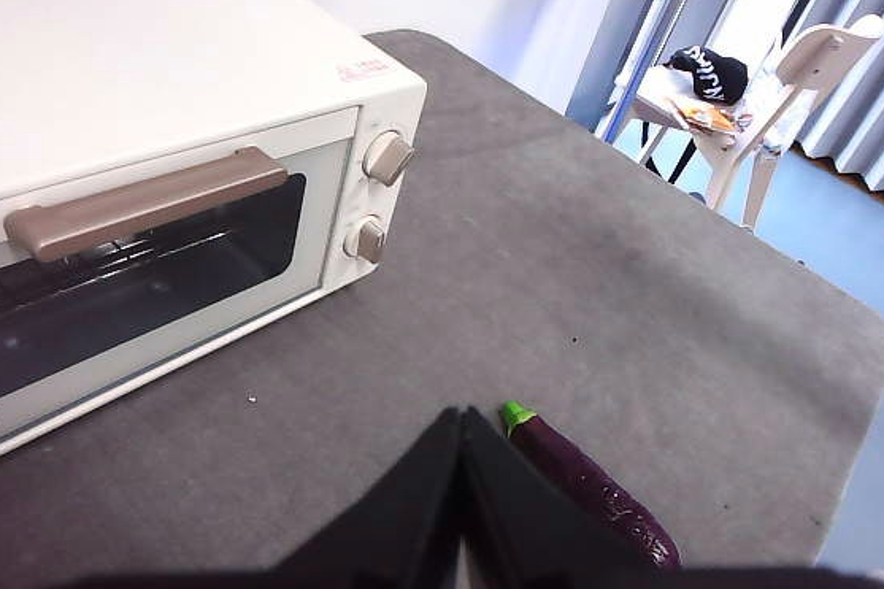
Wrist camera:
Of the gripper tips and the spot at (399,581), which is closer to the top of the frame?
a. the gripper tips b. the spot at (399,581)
a. the gripper tips
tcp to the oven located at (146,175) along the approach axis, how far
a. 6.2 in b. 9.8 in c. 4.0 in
b. 9.8 in
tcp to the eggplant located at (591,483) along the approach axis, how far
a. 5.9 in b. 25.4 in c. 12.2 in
c. 12.2 in
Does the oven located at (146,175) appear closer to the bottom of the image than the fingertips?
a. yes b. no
b. no
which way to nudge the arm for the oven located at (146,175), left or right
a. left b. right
a. left
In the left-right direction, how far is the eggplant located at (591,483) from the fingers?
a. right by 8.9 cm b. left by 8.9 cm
a. right by 8.9 cm
